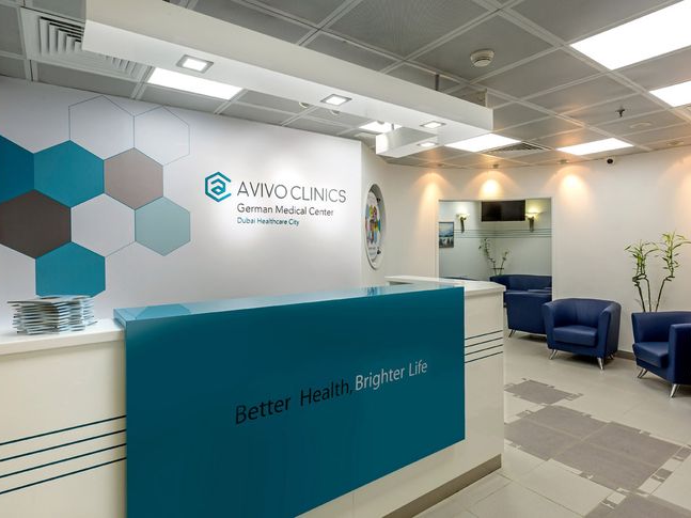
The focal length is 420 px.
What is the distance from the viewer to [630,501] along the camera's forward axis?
9.08ft

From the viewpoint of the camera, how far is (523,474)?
310cm

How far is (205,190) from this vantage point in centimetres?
444

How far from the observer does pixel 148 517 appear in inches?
65.6

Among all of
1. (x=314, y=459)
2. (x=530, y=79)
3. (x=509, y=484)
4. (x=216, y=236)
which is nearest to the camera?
(x=314, y=459)

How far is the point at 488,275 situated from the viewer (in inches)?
467

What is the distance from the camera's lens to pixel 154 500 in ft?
5.51

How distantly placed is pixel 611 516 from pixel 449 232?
9286mm

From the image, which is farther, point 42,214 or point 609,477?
point 42,214

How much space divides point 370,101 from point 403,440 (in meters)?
2.20

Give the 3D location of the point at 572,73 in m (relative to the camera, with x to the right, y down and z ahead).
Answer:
(1.87, -1.53, 3.44)

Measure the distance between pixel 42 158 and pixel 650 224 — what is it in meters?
7.76

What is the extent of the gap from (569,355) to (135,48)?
7.07 meters

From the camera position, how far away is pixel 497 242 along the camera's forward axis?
1189cm

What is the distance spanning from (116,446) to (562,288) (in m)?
7.36

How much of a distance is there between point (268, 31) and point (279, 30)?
80mm

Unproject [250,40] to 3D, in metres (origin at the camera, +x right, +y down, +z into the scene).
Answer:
(-0.51, -1.17, 2.27)

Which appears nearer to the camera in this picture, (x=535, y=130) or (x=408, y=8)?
(x=408, y=8)

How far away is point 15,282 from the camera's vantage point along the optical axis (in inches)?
140

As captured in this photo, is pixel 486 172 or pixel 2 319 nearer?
pixel 2 319

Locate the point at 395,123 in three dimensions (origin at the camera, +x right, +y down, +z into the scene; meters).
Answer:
(0.40, -1.07, 3.32)

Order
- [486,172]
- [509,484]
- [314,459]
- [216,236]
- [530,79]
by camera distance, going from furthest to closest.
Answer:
1. [486,172]
2. [216,236]
3. [530,79]
4. [509,484]
5. [314,459]

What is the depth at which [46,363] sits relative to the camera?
153 centimetres
